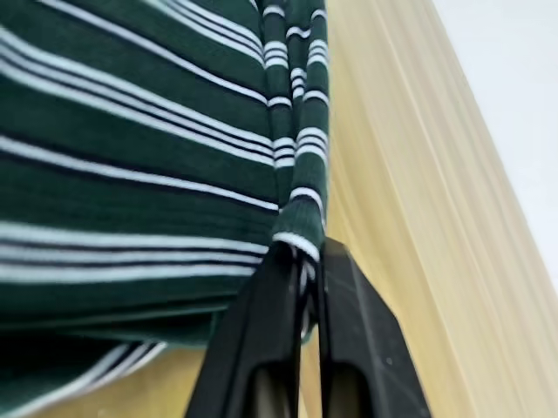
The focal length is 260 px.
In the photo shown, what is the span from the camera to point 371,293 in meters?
0.066

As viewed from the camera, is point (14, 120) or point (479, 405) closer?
point (14, 120)

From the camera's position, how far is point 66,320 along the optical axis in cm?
9.0

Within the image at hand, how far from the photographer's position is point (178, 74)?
0.114 m

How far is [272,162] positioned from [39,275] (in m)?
0.096

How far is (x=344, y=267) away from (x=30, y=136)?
4.59 inches

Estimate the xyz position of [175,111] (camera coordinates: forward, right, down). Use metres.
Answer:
(0.109, -0.044, -0.047)

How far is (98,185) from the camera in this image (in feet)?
0.332

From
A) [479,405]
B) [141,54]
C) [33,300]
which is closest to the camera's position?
[33,300]

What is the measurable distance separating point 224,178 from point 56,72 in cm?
7.7

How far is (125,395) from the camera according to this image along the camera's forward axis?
9.4 centimetres

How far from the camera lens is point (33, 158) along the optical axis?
0.304 ft

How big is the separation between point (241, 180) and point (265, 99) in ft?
0.174

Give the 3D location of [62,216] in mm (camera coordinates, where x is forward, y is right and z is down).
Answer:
(97, -81, -3)

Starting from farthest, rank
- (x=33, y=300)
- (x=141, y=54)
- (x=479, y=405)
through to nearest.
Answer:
(x=479, y=405) > (x=141, y=54) > (x=33, y=300)

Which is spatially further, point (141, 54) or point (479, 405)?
point (479, 405)

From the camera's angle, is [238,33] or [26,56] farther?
[238,33]

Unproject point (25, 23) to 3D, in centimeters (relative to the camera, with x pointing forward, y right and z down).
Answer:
(9.7, -9.9, -7.7)

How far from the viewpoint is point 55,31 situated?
102 millimetres

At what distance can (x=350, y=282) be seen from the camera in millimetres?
65

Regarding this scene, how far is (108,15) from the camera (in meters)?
0.110

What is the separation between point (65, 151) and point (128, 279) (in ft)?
0.175

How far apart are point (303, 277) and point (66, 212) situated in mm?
91
